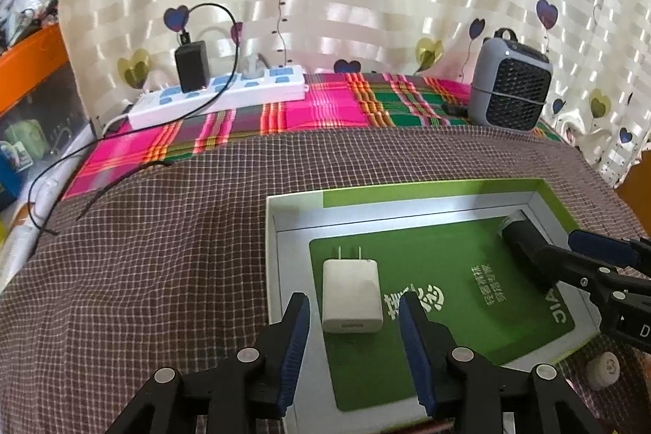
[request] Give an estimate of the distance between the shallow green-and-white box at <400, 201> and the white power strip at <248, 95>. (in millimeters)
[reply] Approximately 252 mm.
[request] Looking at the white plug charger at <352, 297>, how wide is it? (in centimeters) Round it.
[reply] Approximately 3 cm.
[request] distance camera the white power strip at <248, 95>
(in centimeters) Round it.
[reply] Approximately 32 cm.
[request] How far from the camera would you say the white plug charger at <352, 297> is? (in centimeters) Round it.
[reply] Approximately 15 cm.
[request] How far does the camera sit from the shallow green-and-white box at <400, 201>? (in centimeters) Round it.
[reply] Approximately 20 cm.
